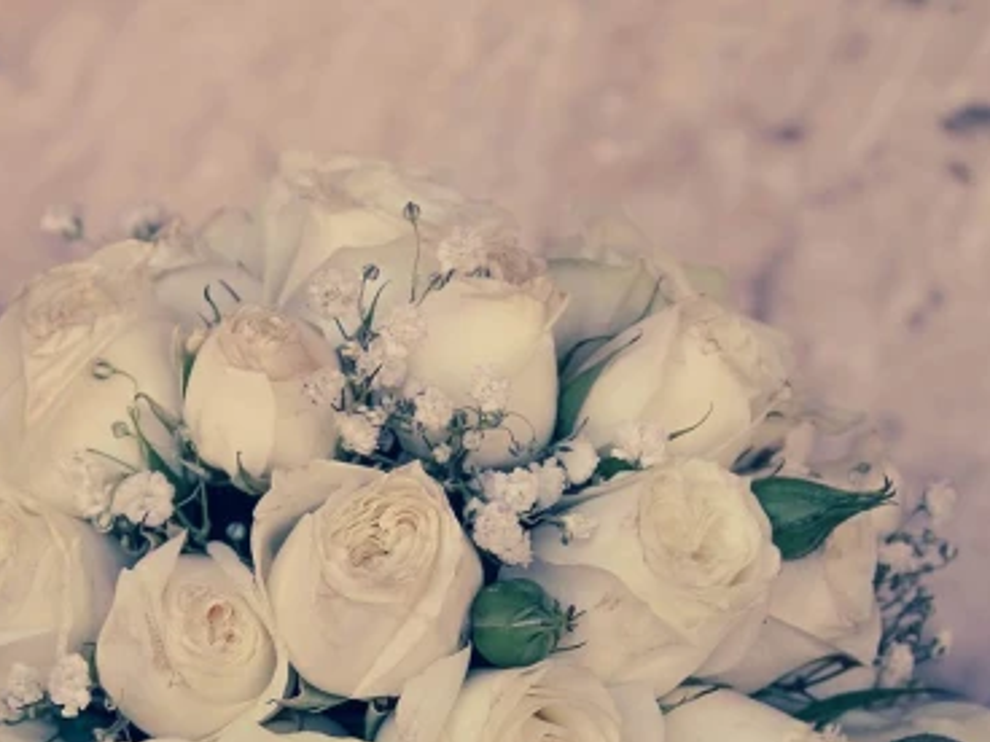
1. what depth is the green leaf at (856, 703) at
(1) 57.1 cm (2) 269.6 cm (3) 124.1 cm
1
